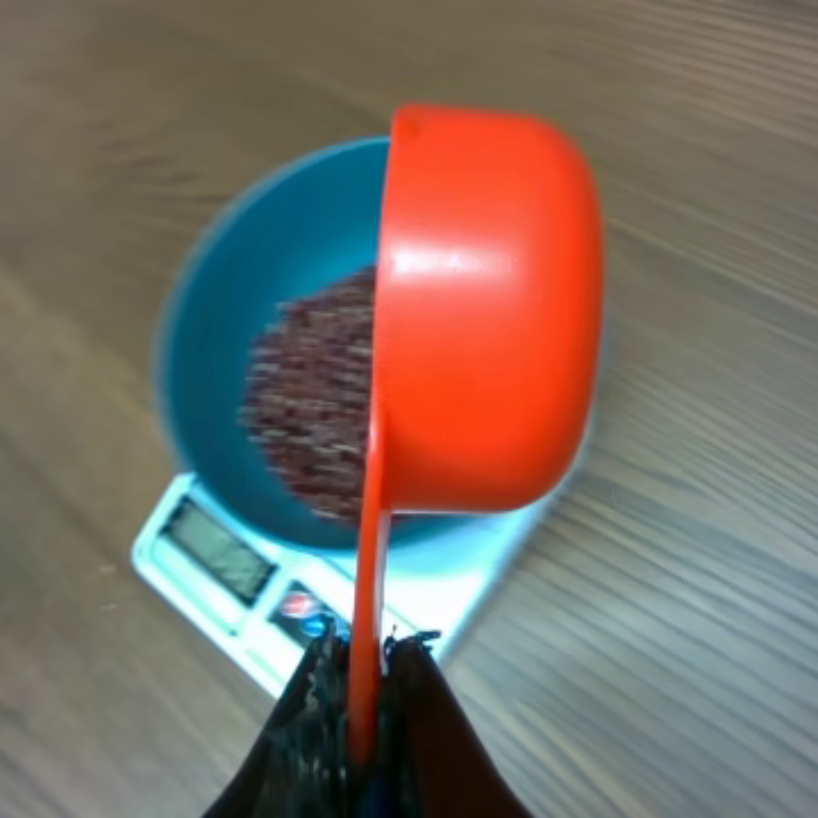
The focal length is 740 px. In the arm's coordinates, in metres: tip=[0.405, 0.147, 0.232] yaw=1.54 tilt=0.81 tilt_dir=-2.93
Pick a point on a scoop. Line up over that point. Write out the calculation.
Scoop: pixel (489, 260)
Going straight down, the gripper lands at: (518, 675)
Offset right in the image ≈ 0.016 m, ignoring height (the point only appears left of the landing spot because of the viewpoint)
Offset up in the image ≈ 0.050 m
Image right, in the arm's axes = (cos(yaw), sin(yaw)) = (cos(1.54), sin(1.54)) = (0.031, 1.000)
Image up, in the arm's axes = (-sin(yaw), cos(yaw)) = (-1.000, 0.031)
Move = offset right * image right + offset up * image up = 0.016 * (0.031, 1.000) + 0.050 * (-1.000, 0.031) = (-0.050, 0.018) m
New position = tip + move = (0.405, 0.147) + (-0.050, 0.018) = (0.355, 0.165) m
Distance to move = sqrt((-0.050)^2 + 0.018^2) = 0.053 m
Already lined up (within 0.02 m)? 0.053 >= 0.02, so no
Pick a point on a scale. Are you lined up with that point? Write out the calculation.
Scale: pixel (251, 589)
Going straight down, the gripper lands at: (518, 675)
Offset right in the image ≈ -0.119 m
Offset up in the image ≈ 0.035 m
Image right, in the arm's axes = (cos(yaw), sin(yaw)) = (cos(1.54), sin(1.54)) = (0.031, 1.000)
Image up, in the arm's axes = (-sin(yaw), cos(yaw)) = (-1.000, 0.031)
Move = offset right * image right + offset up * image up = -0.119 * (0.031, 1.000) + 0.035 * (-1.000, 0.031) = (-0.039, -0.118) m
New position = tip + move = (0.405, 0.147) + (-0.039, -0.118) = (0.366, 0.029) m
Distance to move = sqrt((-0.039)^2 + (-0.118)^2) = 0.124 m
Lined up (within 0.02 m)? 0.124 >= 0.02, so no
